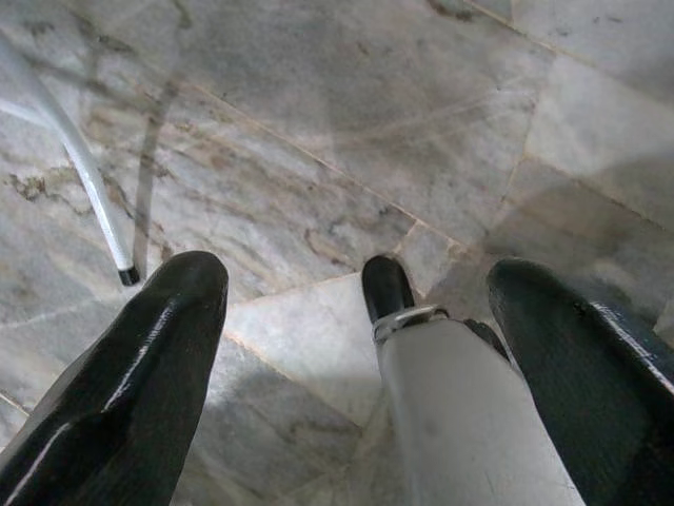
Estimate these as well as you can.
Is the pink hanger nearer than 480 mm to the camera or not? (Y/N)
Can't see any pink hanger.
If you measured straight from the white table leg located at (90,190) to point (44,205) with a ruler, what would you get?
About 167 mm.
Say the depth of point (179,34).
About 684 mm.
